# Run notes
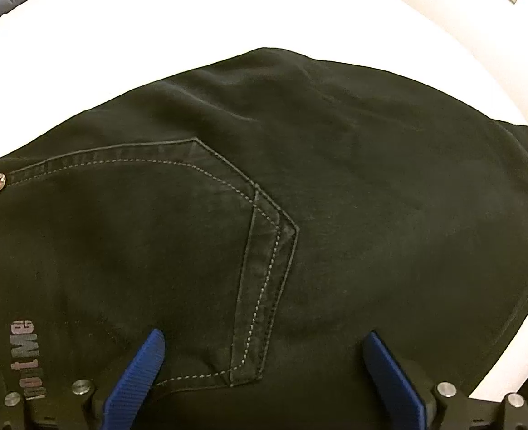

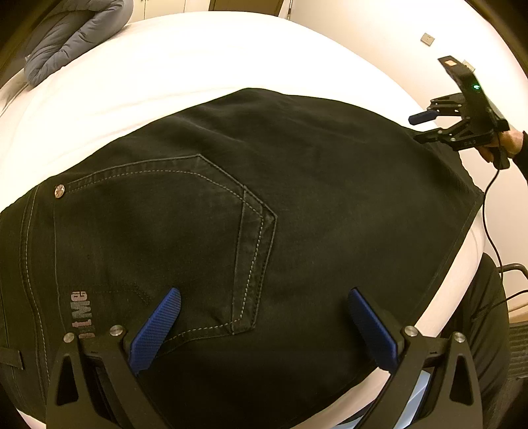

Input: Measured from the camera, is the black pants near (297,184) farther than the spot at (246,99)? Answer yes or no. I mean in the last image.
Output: no
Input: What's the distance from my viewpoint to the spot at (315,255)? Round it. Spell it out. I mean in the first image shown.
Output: fourteen centimetres
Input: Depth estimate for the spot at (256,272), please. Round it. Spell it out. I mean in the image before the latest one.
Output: thirteen centimetres
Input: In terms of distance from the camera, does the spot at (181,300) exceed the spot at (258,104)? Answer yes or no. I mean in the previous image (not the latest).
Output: no
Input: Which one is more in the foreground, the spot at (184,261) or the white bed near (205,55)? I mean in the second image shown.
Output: the spot at (184,261)
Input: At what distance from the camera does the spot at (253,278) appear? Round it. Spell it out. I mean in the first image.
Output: thirteen centimetres
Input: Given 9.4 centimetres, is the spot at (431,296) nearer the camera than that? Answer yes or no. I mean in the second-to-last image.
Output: no
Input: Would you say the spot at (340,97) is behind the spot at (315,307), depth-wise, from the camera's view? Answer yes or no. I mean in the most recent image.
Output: yes
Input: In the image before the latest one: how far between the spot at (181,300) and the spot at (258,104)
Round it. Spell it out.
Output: twelve centimetres
